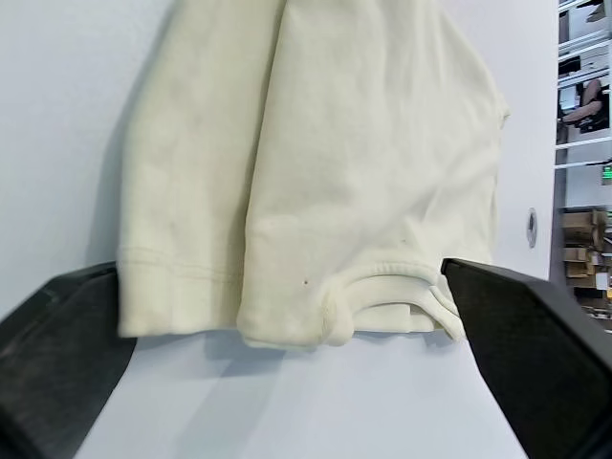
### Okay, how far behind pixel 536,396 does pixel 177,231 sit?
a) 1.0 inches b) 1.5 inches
a) 1.0 inches

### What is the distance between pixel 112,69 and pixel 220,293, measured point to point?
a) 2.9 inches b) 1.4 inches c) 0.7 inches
a) 2.9 inches

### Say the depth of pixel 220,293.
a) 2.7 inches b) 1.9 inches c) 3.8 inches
c) 3.8 inches

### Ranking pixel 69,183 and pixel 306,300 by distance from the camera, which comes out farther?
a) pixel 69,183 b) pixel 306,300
b) pixel 306,300

